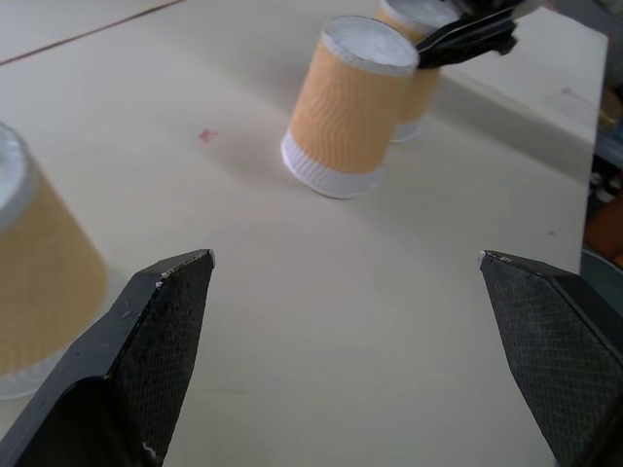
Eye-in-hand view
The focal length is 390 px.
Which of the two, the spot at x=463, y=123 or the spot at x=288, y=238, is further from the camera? From the camera's viewpoint, the farther of the spot at x=463, y=123 and the spot at x=288, y=238 is the spot at x=463, y=123.
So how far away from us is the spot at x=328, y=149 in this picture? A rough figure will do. Looking through the camera, the spot at x=328, y=149 is about 228 millimetres away.
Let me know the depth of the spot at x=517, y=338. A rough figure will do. The distance between the lens and the spot at x=517, y=338 is 83 millimetres.
